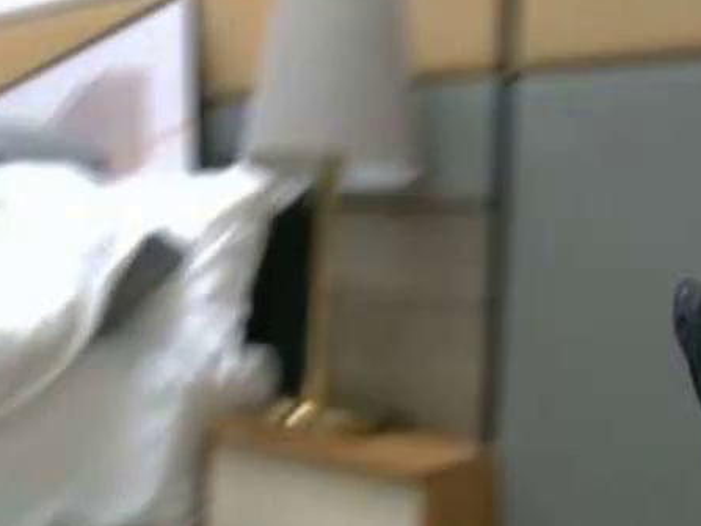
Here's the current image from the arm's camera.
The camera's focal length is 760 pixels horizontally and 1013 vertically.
Please tell me the depth of the lamp @ (331, 87) as seen from the camera.
1.21m
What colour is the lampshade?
The lampshade is light grey.
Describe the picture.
A blurry indoor view shows a lamp with a pale shade on a small wooden cabinet, with rumpled white fabric on the left and a grey panel on the right.
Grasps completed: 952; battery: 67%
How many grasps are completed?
952 grasps are completed.
